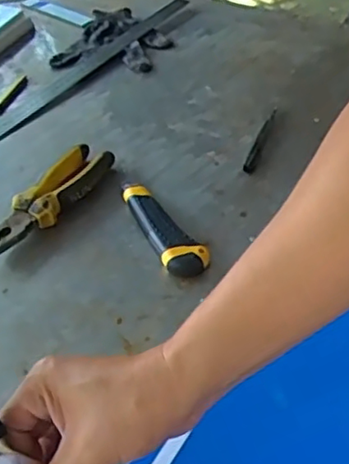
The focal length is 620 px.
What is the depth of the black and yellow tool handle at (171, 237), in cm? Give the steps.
Edges: (122, 188), (206, 269)
True span ≈ 11.9 cm
Span in the image = √((206 − 122)² + (269 − 188)²) = 117 px
Distance from the camera = focal length × true span ÷ span in the image = 620 × 11.9 ÷ 117 = 63.1 cm
